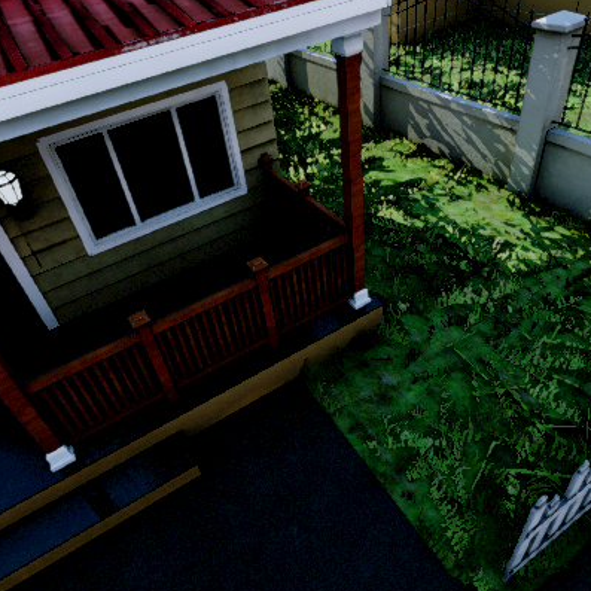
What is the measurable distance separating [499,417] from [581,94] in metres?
7.75

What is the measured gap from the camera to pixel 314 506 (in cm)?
414

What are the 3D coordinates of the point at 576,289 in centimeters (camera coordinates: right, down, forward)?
(319, -10, 560)

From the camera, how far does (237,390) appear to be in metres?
4.67

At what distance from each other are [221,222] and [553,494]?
4303 millimetres

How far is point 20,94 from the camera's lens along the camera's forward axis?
232 cm

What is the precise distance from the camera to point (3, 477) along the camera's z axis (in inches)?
163

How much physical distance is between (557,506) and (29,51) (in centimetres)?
414

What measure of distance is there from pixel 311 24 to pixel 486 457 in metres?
3.76

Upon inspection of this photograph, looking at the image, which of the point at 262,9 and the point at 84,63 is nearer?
the point at 84,63

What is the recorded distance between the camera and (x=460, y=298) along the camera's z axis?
5.61 m

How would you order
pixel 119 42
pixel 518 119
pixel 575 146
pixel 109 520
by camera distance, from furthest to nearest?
pixel 518 119
pixel 575 146
pixel 109 520
pixel 119 42

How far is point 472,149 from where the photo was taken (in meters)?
7.47

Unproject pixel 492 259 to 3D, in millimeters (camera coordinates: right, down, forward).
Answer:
(2409, -470, 5986)

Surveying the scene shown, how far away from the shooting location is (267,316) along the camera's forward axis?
457 cm

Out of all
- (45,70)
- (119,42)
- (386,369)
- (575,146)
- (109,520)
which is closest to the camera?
(45,70)

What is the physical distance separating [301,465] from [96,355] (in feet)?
6.65

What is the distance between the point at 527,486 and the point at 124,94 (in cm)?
425

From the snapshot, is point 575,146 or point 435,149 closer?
point 575,146

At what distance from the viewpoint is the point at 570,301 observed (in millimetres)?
5454

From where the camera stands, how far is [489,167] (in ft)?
24.2

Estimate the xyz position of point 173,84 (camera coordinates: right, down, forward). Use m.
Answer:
(-0.74, -1.29, 2.75)

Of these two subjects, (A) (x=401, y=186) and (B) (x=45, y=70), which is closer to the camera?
(B) (x=45, y=70)
